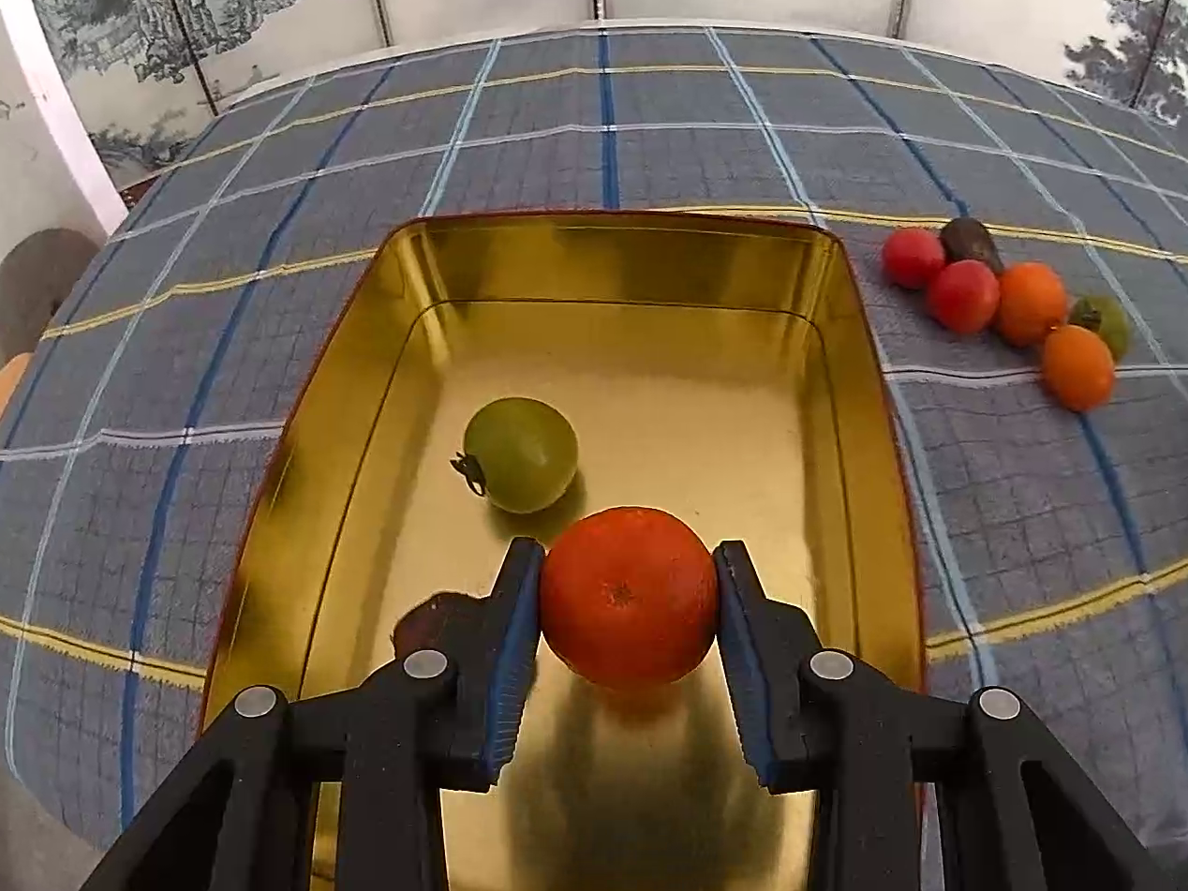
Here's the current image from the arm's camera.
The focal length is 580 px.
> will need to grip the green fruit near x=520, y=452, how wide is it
roughly 3.6 centimeters
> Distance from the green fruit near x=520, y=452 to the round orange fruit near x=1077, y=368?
roughly 22.8 centimeters
